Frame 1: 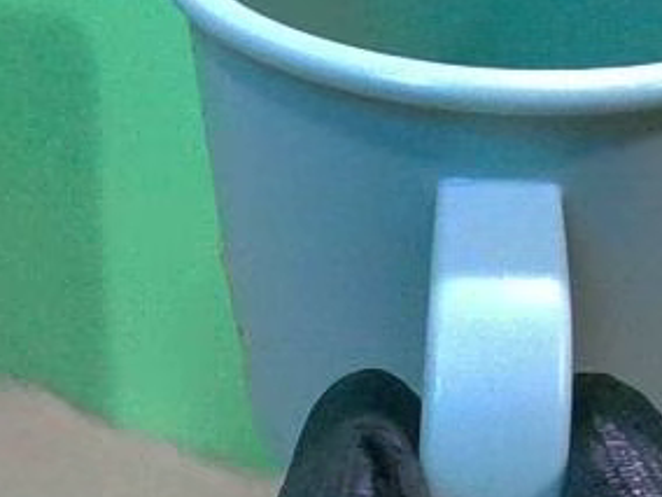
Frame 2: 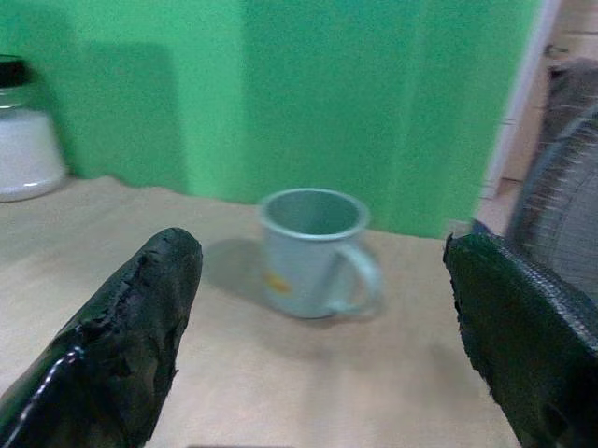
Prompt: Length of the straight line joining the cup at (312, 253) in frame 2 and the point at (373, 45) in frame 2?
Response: 21.2 cm

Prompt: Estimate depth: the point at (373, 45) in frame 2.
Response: 34.4 cm

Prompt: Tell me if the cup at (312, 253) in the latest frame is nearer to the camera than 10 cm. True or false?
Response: false

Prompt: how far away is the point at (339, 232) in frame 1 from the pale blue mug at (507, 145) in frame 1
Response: 2.4 cm

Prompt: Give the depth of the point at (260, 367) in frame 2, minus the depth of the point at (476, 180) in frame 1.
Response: 16.9 cm

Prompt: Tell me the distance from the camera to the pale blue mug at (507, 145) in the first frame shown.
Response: 8.7 cm

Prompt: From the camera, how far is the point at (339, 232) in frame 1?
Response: 10.3 cm

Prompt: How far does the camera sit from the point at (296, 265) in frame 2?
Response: 26.0 cm

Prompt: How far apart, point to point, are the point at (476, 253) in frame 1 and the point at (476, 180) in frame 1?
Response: 1.0 cm

